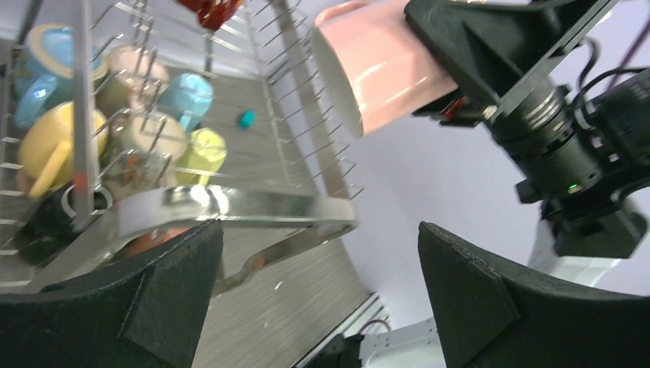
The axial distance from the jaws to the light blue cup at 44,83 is 26.9 centimetres.
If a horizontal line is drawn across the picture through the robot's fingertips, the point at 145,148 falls above it.
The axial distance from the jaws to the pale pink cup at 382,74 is 9.7 centimetres.
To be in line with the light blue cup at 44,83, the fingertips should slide 33.9 centimetres to the left.
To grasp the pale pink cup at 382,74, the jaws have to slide right.
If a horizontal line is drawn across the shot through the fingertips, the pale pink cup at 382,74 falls above it.
